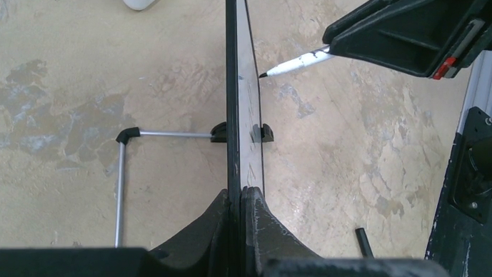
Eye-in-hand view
Of the thin metal rod at (121,145) and the marker at (319,54), the fingers are closer to the marker.
